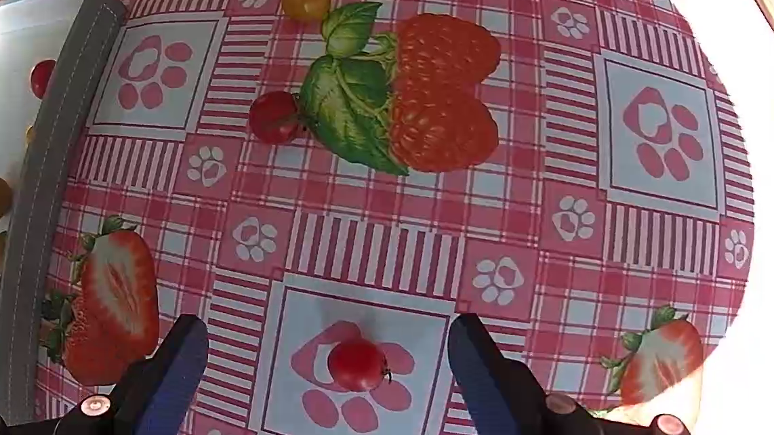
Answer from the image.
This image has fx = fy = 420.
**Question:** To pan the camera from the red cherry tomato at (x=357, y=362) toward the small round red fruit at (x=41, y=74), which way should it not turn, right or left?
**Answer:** right

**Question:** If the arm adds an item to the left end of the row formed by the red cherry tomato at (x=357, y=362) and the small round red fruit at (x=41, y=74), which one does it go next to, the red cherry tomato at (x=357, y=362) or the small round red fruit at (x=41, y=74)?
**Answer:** the small round red fruit

